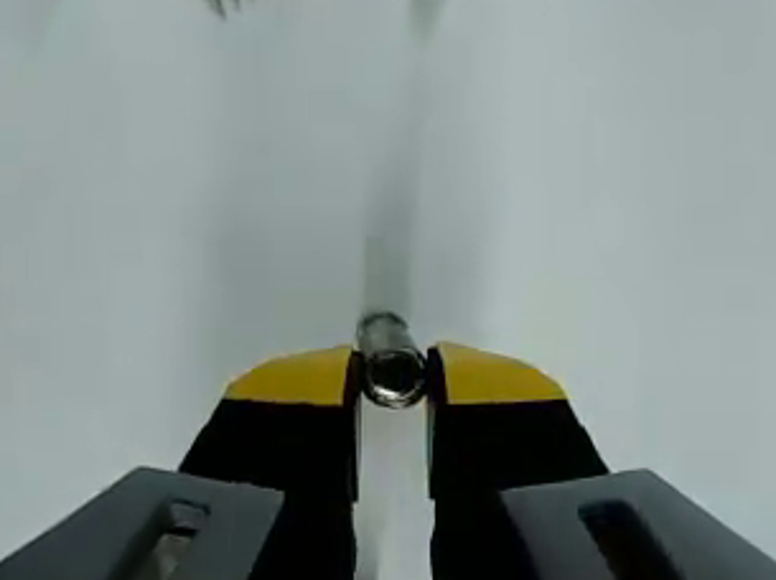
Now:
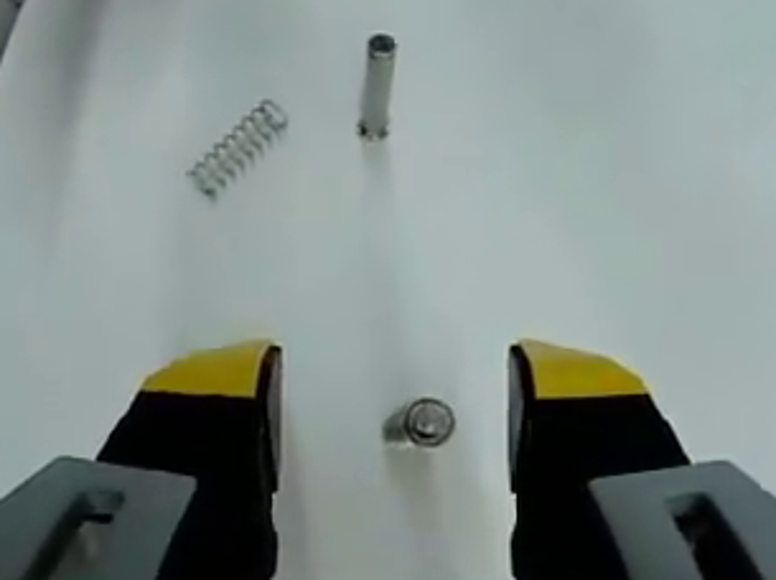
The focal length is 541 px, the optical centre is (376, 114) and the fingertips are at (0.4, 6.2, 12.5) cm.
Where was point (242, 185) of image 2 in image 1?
[260, 2]
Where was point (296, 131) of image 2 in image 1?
out of view
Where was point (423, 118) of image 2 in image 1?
out of view
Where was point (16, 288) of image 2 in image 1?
[0, 100]
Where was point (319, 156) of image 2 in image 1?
out of view
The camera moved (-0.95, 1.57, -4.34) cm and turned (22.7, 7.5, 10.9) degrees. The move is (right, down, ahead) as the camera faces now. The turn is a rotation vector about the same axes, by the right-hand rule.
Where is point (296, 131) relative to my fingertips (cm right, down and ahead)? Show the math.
In image 1: out of view, so can't triangulate
Estimated depth ≈ 25.2 cm
Right of the camera = (x − centre x) × depth / focal length = (296 − 376) × 25.2 / 541 = -3.7 cm
Down from the camera = (y − centre y) × depth / focal length = (131 − 114) × 25.2 / 541 = 0.8 cm
Offset = (right, down, depth) − fingertips = (-3.7, 0.8, 25.2) − (0.4, 6.2, 12.5) = (-4.1, -5.4, 12.7) cm
Would closing now pinch that exact spot? no
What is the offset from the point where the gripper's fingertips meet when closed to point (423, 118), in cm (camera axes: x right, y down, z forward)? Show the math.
In image 1: out of view, so can't triangulate
Estimated depth ≈ 26.3 cm
Right of the camera = (x − centre x) × depth / focal length = (423 − 376) × 26.3 / 541 = 2.3 cm
Down from the camera = (y − centre y) × depth / focal length = (118 − 114) × 26.3 / 541 = 0.2 cm
Offset = (right, down, depth) − fingertips = (2.3, 0.2, 26.3) − (0.4, 6.2, 12.5) = (1.9, -6.0, 13.8) cm
Would closing now pinch that exact spot? no
